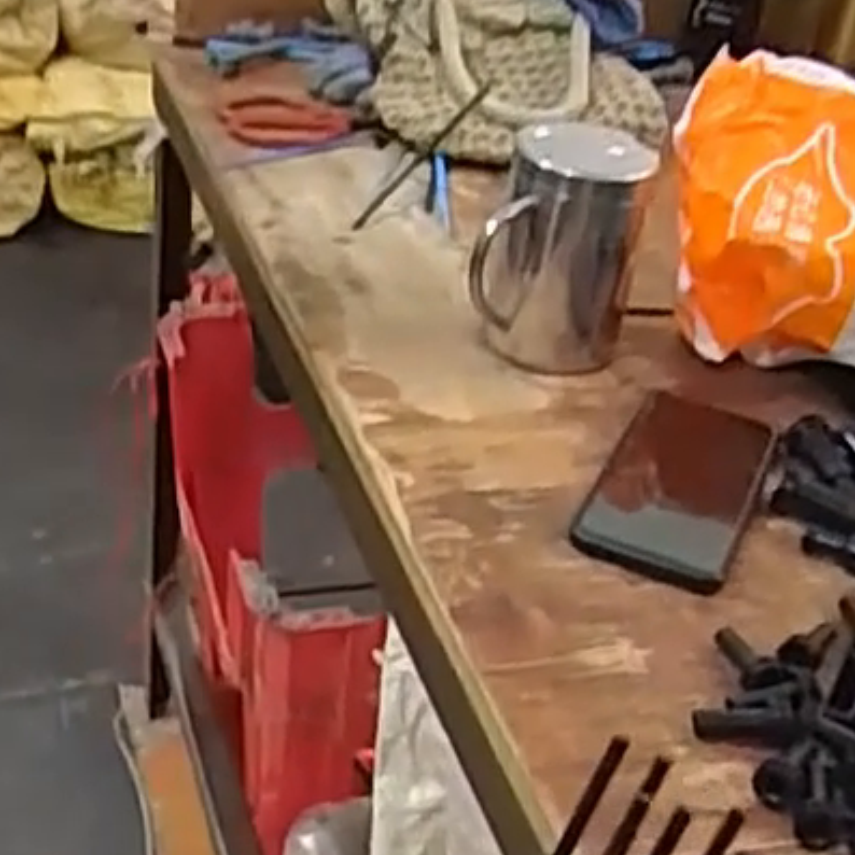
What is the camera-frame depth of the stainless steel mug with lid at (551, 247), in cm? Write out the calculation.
Opposite edges: (587, 121), (524, 371)
True span across the line of sight: about 14.4 cm
Span in pixels = sqrt((587 - 524)^2 + (371 - 121)^2) = 258 px
Focal length: about 1360 px
Distance from the camera = focal length * true span / span in pixels = 1360 * 14.4 / 258 = 75.9 cm
